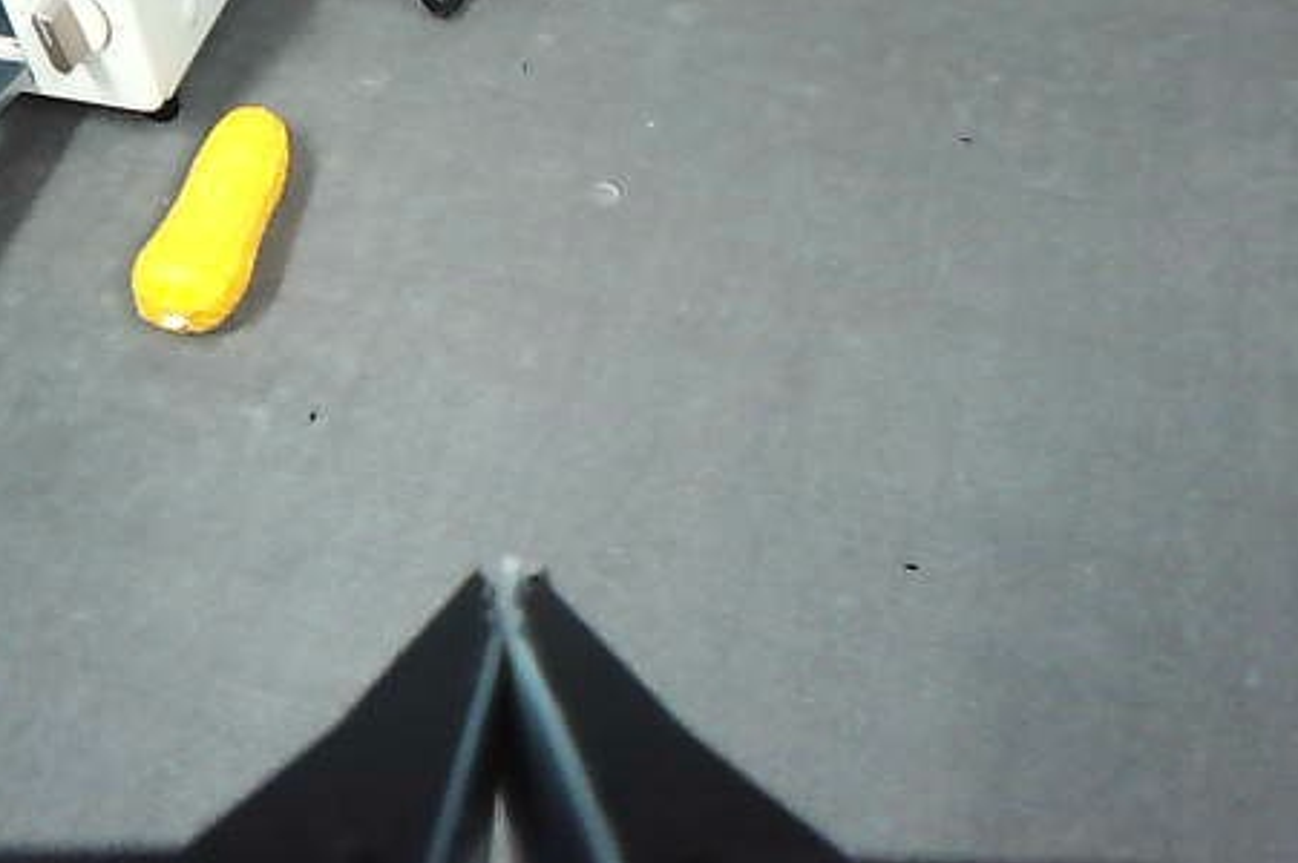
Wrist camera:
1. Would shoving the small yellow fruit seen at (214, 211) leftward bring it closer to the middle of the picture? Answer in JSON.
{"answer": "no"}
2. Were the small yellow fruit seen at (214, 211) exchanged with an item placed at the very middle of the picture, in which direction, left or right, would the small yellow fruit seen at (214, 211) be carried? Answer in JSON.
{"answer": "right"}
